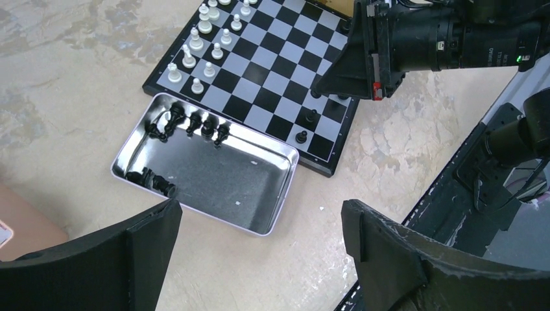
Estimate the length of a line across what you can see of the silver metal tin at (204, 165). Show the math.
Real span ~ 11.9 cm
Edge pixels: (187, 207), (225, 119)
Span in the image = sqrt((225 - 187)**2 + (207 - 119)**2) = 96 px
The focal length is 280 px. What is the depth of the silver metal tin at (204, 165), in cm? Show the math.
Depth = focal length * real span / span in the image = 280 * 11.9 / 96 = 34.7 cm
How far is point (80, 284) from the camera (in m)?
0.072
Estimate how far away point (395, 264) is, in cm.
8.9
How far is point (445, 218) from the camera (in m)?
0.405
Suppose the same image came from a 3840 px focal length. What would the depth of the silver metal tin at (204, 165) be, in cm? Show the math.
Depth = focal length * real span / span in the image = 3840 * 11.9 / 96 = 476.0 cm
